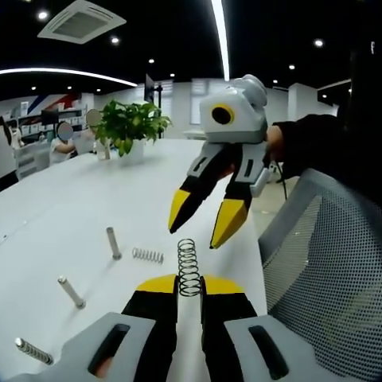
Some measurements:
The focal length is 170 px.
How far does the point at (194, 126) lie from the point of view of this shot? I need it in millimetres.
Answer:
It's 5351 millimetres away.
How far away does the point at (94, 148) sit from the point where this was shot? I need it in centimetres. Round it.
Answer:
Around 116 centimetres.
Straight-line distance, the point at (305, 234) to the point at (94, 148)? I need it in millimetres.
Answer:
Best guess: 1402 millimetres.
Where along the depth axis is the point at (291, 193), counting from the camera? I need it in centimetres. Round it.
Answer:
The point at (291, 193) sits about 27 centimetres away.
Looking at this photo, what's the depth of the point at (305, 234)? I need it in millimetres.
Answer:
217 millimetres from the camera.
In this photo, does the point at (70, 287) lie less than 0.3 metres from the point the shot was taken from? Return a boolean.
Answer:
true
